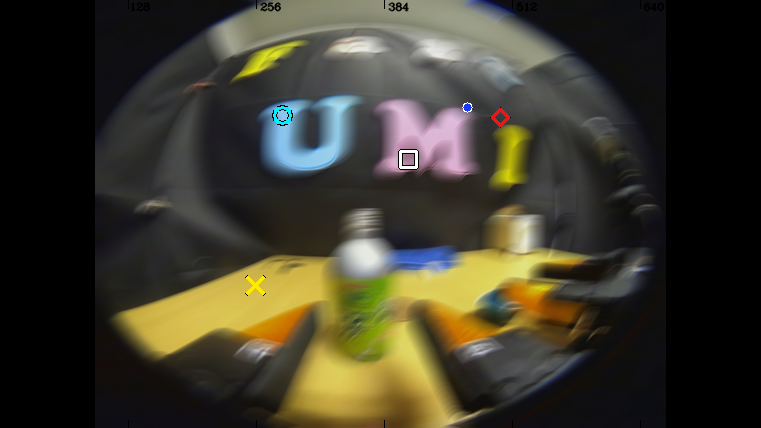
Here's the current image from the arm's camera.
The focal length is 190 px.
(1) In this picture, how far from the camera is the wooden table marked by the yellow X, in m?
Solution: 0.378
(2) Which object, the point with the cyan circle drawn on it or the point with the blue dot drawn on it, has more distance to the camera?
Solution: point with the blue dot drawn on it
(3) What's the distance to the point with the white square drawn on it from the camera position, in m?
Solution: 0.616
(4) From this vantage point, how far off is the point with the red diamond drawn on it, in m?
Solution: 0.637
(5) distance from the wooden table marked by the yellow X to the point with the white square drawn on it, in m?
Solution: 0.635
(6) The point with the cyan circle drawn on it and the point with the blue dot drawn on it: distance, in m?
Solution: 0.724
